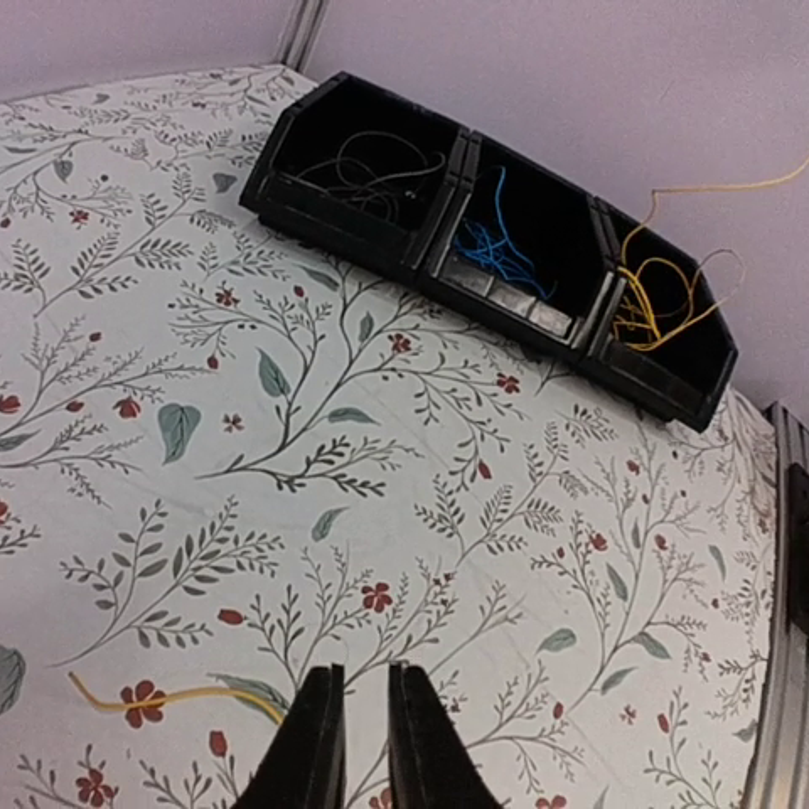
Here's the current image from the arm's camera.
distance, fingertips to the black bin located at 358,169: 43.9cm
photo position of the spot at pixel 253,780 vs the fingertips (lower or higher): lower
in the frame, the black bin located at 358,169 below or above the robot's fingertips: above
